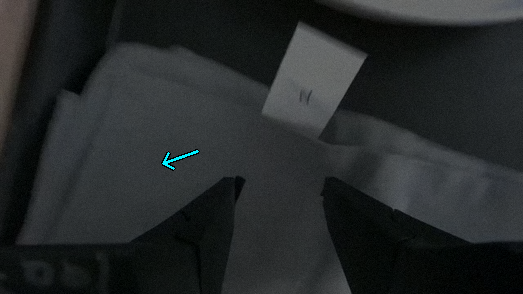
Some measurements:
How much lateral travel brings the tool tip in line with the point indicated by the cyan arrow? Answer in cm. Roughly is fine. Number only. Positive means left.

+6

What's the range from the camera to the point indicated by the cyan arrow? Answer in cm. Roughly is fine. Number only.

13

